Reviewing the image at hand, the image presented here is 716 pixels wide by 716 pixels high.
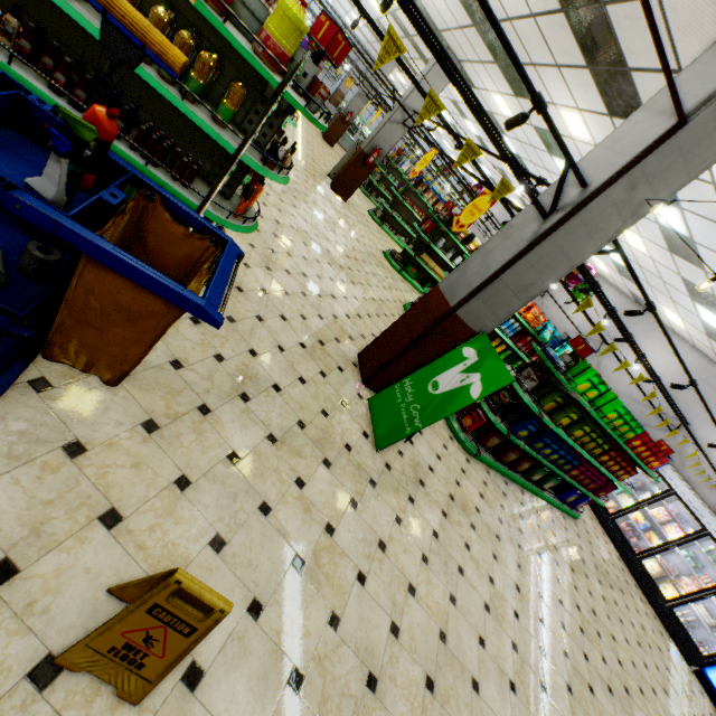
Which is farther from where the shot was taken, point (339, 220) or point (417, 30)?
point (339, 220)

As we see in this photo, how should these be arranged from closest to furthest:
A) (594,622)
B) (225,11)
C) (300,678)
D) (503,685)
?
1. (300,678)
2. (225,11)
3. (503,685)
4. (594,622)

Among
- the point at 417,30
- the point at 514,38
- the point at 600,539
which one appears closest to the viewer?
the point at 417,30

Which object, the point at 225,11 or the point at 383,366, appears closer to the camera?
the point at 225,11

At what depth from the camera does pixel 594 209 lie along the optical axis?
3652mm

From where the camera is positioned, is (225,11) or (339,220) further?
(339,220)

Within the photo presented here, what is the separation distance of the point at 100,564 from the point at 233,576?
73 centimetres

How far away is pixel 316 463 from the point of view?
10.8 feet

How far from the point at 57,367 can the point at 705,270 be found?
9.98 metres

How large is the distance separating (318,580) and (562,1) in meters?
7.50

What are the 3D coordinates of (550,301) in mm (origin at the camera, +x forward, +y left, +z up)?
(15797, -8516, 2493)

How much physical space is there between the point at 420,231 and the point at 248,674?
35.4ft

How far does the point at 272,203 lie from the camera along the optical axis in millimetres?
6930

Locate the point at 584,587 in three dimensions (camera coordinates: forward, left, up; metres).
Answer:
(6.14, -3.89, -3.94)

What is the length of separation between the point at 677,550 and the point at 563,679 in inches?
280

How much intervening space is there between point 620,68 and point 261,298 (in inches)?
227

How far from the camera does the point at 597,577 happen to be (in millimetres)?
6965

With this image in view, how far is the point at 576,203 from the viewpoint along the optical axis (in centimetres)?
366

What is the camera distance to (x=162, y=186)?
2.99 meters

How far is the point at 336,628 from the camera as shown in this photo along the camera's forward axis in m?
2.44

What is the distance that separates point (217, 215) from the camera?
10.8 feet

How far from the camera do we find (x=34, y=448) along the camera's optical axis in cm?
186

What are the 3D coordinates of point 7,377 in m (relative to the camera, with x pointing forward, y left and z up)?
(1.87, 1.83, -0.10)
